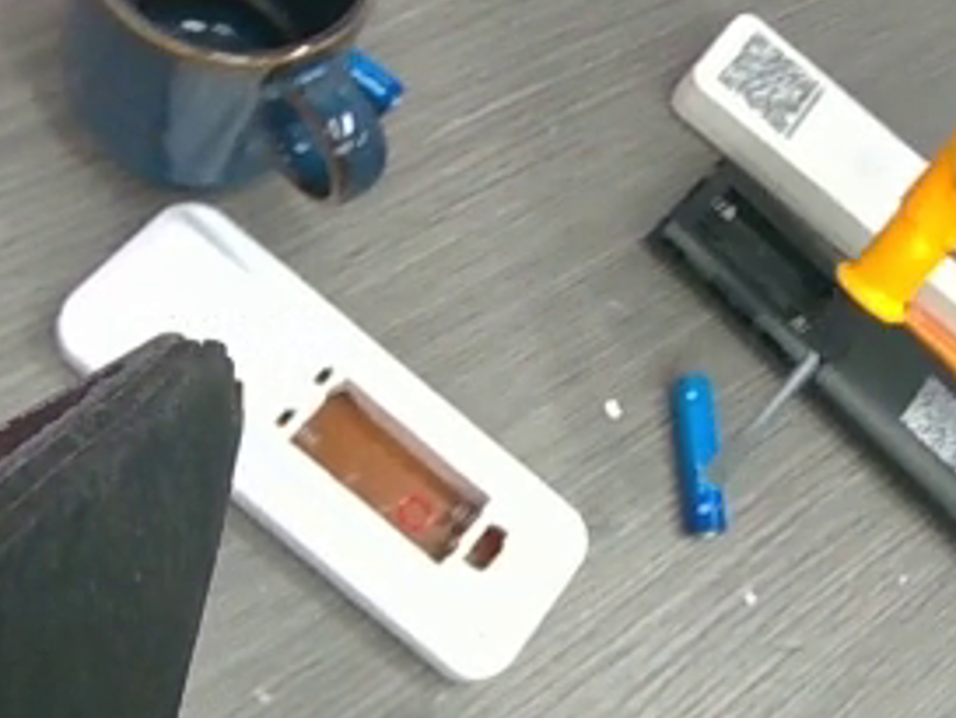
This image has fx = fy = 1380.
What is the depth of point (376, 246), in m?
0.363
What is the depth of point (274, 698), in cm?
30.8
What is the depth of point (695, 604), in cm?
35.9
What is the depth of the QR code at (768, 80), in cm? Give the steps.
Physical size: about 2.8 cm
Edges: (736, 52), (807, 114)
Size in the image = sqrt((807 - 736)^2 + (114 - 52)^2) = 94 px
Depth = focal length * physical size / size in the image = 1380 * 2.8 / 94 = 41.1 cm
